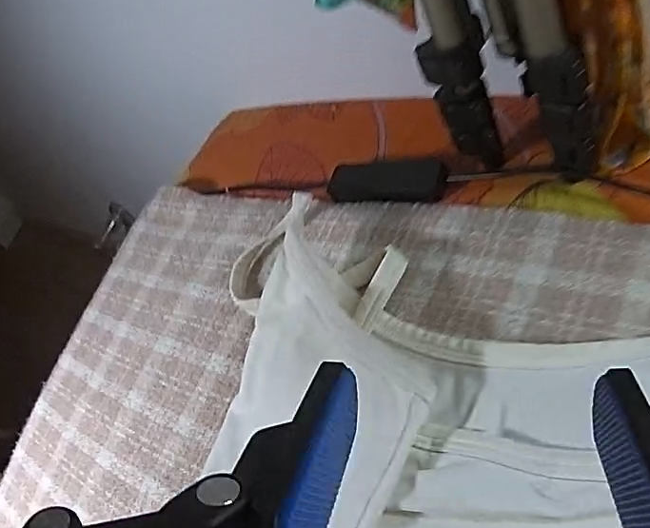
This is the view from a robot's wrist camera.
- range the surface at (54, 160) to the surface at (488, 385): 87.9 centimeters
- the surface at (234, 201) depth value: 39.0 centimeters
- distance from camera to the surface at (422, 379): 23.7 centimeters
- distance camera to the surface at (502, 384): 21.7 centimeters
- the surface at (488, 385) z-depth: 22.0 centimeters
